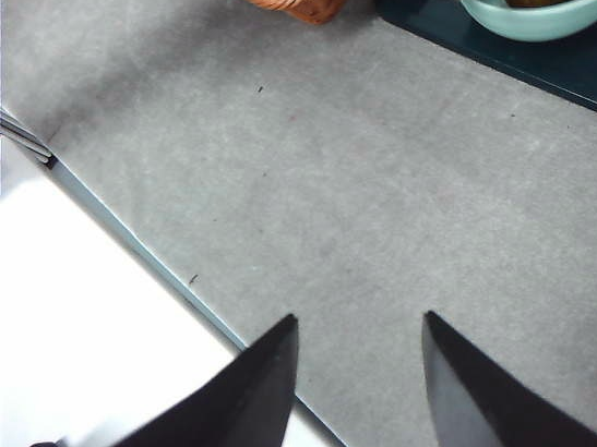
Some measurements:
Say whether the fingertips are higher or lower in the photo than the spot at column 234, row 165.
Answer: Lower.
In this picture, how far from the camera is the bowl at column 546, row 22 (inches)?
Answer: 11.1in.
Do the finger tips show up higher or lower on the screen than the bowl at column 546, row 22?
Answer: Lower.
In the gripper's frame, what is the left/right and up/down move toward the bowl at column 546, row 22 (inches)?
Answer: Right 4.2in, up 2.8in.
